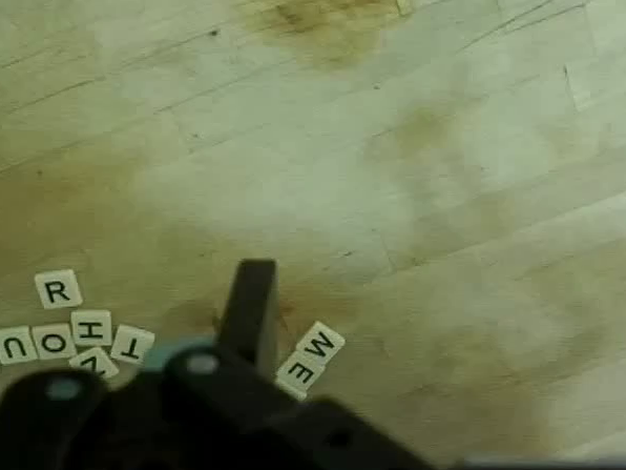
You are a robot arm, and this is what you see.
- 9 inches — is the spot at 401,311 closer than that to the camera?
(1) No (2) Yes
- 1
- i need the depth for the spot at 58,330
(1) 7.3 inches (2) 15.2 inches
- 2
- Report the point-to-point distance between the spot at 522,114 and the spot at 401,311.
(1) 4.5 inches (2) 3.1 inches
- 1
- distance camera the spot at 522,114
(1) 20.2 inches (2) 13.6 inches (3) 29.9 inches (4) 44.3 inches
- 2
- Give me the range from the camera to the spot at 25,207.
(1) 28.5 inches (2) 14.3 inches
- 2
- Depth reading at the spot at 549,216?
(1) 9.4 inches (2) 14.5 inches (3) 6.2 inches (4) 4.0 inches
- 2
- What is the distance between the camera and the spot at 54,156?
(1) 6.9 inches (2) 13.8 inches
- 2
